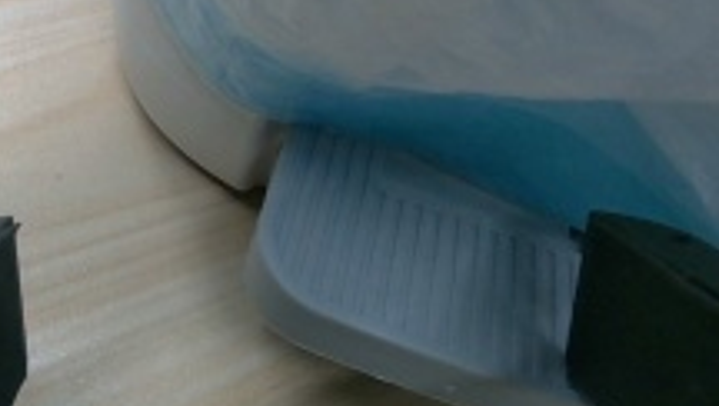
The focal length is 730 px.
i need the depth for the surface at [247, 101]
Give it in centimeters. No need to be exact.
11 centimeters

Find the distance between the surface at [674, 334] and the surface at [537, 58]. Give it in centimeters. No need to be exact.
4 centimeters

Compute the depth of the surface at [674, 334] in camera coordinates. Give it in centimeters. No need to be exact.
8 centimeters

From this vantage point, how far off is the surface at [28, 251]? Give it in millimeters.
123 millimeters

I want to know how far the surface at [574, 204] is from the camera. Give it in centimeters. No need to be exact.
11 centimeters

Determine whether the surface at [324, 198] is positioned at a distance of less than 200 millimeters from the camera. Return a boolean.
True

